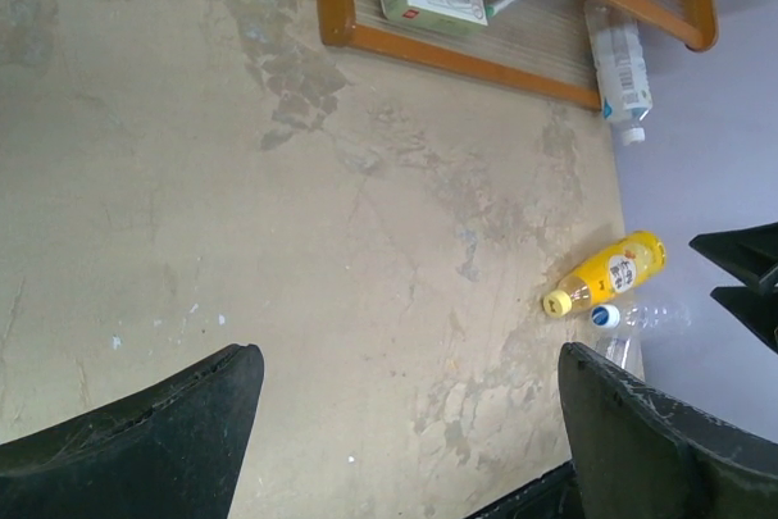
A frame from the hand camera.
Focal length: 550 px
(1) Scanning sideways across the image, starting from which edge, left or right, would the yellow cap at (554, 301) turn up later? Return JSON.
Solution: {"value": "left"}
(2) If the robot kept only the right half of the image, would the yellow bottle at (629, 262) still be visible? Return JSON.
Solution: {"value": "yes"}
